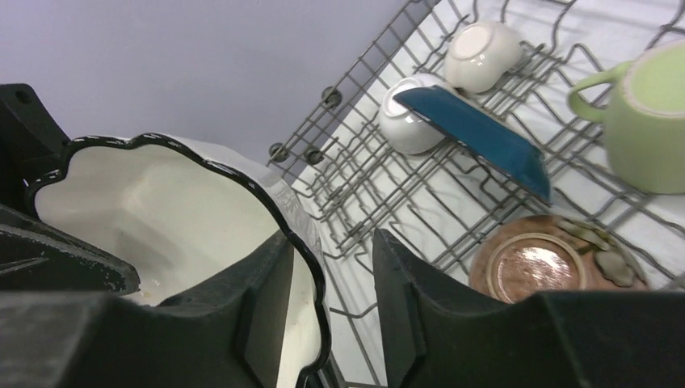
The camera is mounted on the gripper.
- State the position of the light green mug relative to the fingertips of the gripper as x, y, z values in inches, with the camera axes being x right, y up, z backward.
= (7.6, 2.7, -2.7)
